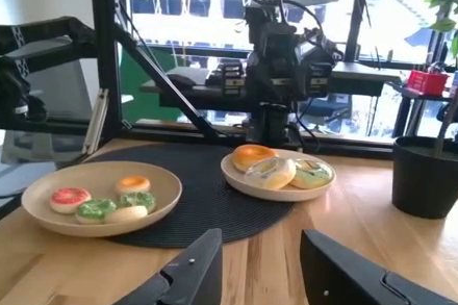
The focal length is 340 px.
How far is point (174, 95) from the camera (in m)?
0.72
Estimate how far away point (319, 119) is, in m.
3.55
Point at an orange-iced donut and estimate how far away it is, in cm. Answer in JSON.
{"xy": [251, 153], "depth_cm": 59.3}
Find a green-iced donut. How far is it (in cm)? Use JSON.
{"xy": [96, 208], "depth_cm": 40.7}
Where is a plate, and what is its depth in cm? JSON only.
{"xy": [96, 176], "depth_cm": 50.2}
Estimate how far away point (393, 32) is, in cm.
318.4
